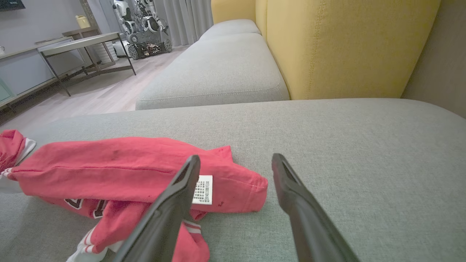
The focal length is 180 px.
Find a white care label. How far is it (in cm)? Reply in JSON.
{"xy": [202, 191], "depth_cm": 16.9}
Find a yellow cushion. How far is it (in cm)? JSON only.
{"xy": [347, 44], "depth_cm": 43.4}
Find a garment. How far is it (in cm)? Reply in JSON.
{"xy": [102, 177], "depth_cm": 17.1}
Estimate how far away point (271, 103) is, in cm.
41.8
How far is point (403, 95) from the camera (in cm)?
51.8
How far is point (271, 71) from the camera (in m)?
0.672
